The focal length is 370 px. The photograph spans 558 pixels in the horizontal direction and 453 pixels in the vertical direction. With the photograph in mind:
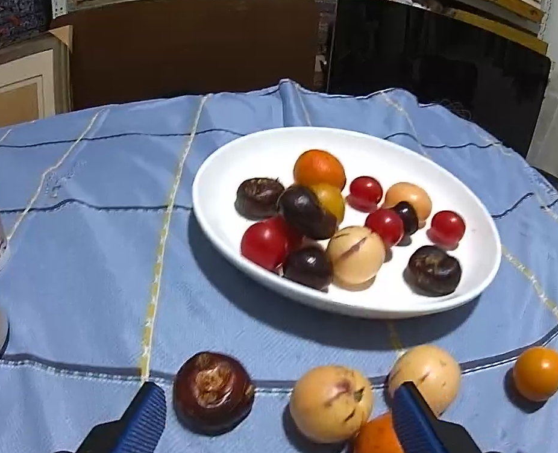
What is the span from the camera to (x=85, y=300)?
0.23 meters

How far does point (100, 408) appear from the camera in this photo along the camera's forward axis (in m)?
0.17

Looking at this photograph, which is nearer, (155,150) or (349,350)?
(349,350)

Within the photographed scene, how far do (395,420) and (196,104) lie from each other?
50.5 cm

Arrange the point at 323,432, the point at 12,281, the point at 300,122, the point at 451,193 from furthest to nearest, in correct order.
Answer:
the point at 300,122 > the point at 451,193 > the point at 12,281 > the point at 323,432

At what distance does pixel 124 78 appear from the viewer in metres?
1.10

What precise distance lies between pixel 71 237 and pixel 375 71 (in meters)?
1.16

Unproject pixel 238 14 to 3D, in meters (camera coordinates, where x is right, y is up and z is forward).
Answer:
(-0.128, 0.713, 1.084)

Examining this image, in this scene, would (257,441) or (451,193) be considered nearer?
(257,441)

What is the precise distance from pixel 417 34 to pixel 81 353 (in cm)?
131.7

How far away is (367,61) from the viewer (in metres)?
1.15

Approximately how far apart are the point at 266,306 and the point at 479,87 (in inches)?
55.38

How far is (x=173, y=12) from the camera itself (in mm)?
1038

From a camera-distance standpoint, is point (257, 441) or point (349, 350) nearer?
point (257, 441)

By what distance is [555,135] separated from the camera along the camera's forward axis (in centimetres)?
132.5

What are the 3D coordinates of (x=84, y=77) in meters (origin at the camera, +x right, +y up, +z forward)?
(-0.640, 0.530, 1.057)

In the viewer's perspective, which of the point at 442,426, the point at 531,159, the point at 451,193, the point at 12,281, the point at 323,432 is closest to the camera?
the point at 442,426

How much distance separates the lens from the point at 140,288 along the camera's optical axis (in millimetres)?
240

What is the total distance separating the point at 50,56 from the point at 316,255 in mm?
1210

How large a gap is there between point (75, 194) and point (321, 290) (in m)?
0.26

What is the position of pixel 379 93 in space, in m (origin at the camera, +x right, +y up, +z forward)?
(0.169, 0.234, 0.598)

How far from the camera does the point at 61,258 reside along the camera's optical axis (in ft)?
0.84

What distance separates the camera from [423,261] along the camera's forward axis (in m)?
0.25
